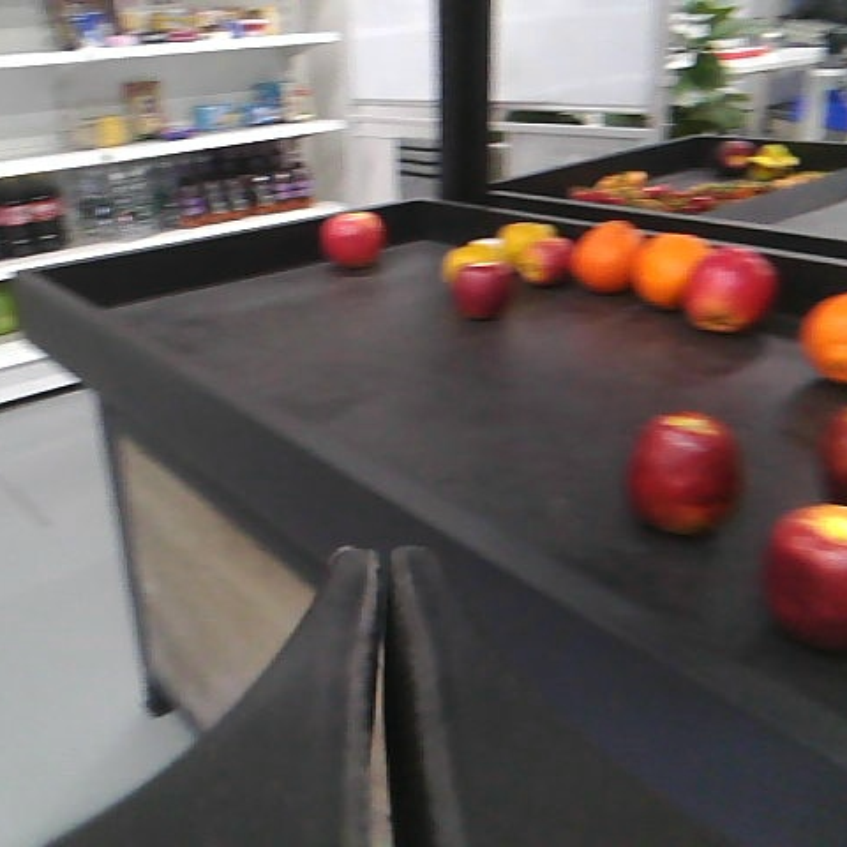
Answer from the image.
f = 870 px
The dark apple at <842, 565> sits 42.6 cm from the gripper's fingertips.
